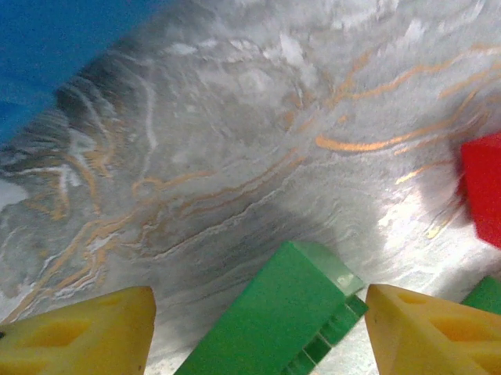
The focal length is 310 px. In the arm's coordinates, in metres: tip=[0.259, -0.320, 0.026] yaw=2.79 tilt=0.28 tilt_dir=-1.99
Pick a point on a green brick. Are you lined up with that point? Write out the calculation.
Green brick: pixel (274, 316)
Going straight down, the gripper lands at: (258, 303)
Error right in the image ≈ 0.004 m
Error up in the image ≈ 0.004 m
Image right, in the arm's axes = (cos(yaw), sin(yaw)) = (cos(2.79), sin(2.79)) = (-0.939, 0.344)
Image up, in the arm's axes = (-sin(yaw), cos(yaw)) = (-0.344, -0.939)
Move = error right * image right + error up * image up = 0.004 * (-0.939, 0.344) + 0.004 * (-0.344, -0.939) = (-0.005, -0.002) m
Target = tip + move = (0.259, -0.320) + (-0.005, -0.002) = (0.254, -0.322) m
Distance to move = sqrt((-0.005)^2 + (-0.002)^2) = 0.005 m
Lined up (within 0.02 m)? 0.005 < 0.02, so yes
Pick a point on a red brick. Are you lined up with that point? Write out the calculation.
Red brick: pixel (484, 187)
Going straight down, the gripper lands at: (258, 303)
Error right in the image ≈ 0.065 m
Error up in the image ≈ 0.035 m
Image right, in the arm's axes = (cos(yaw), sin(yaw)) = (cos(2.79), sin(2.79)) = (-0.939, 0.344)
Image up, in the arm's axes = (-sin(yaw), cos(yaw)) = (-0.344, -0.939)
Move = error right * image right + error up * image up = 0.065 * (-0.939, 0.344) + 0.035 * (-0.344, -0.939) = (-0.073, -0.011) m
Target = tip + move = (0.259, -0.320) + (-0.073, -0.011) = (0.186, -0.331) m
Distance to move = sqrt((-0.073)^2 + (-0.011)^2) = 0.074 m
Lined up (within 0.02 m)? 0.074 >= 0.02, so no
